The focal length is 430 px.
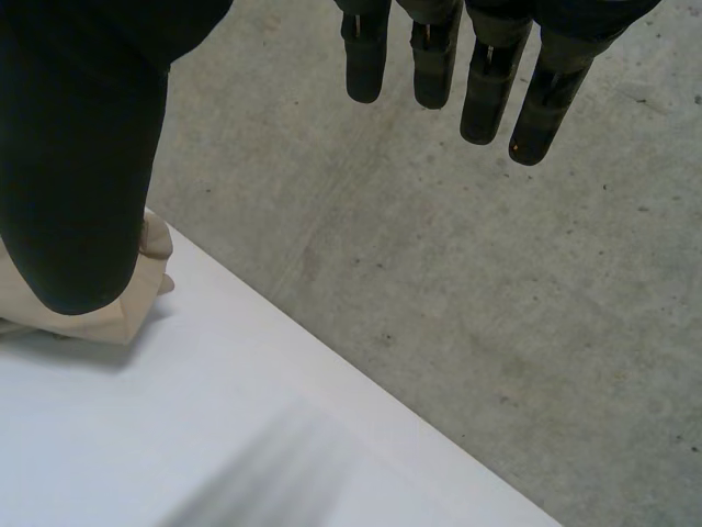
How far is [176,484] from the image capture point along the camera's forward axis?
400mm

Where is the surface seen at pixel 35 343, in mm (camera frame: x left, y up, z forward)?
(326, -87, 447)

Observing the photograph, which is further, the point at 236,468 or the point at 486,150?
the point at 486,150

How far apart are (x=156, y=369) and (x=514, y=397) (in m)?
0.514

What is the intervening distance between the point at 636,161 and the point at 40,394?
75.9cm

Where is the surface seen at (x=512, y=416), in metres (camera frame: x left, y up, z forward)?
(-0.256, -0.242, 0.664)

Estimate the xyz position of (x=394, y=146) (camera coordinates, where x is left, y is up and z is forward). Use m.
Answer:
(-0.075, 0.181, 0.691)

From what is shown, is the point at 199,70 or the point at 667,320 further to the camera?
the point at 199,70

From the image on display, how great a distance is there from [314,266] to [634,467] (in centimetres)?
56.8

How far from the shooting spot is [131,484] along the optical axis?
379mm

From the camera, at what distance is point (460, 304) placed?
2.220 feet

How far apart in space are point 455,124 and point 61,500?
0.643 metres

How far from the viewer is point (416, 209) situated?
68.8cm

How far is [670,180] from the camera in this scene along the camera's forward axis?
57.8 centimetres

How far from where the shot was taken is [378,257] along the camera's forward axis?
71.3cm

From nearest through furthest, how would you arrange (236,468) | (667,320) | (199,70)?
(236,468) → (667,320) → (199,70)

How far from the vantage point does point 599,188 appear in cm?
60.5

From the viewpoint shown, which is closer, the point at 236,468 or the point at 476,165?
the point at 236,468

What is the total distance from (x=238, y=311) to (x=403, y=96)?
430mm

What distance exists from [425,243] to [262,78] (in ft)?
1.321

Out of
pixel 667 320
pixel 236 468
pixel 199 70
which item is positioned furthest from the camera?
pixel 199 70

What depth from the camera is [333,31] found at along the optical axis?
70.9cm

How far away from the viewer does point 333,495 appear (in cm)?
48.7
